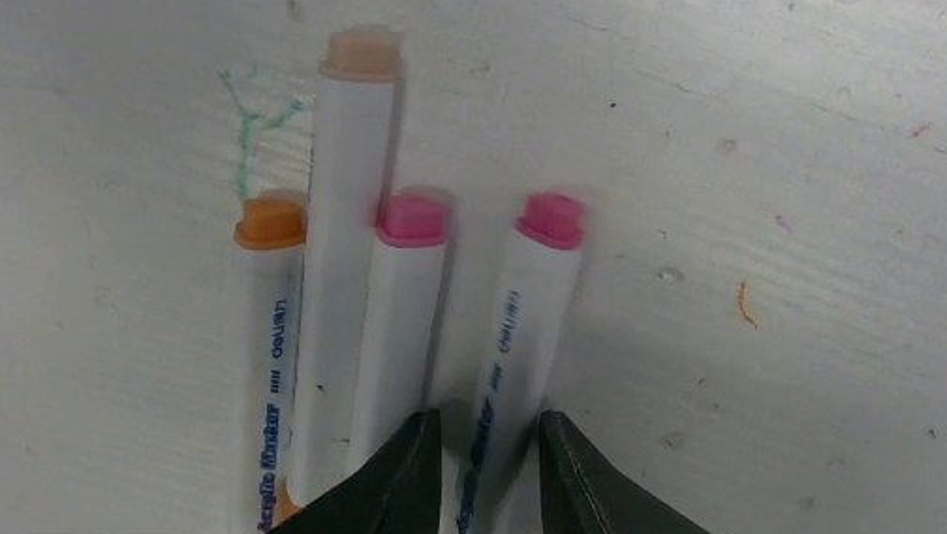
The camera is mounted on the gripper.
Distance of the pink cap at pixel (553, 217) from the gripper fingertips, in centimetres? Number only.
4.1

Distance of the pink-ended pen at pixel (542, 269) from the gripper fingertips, in centimetres? Number only.
3.1

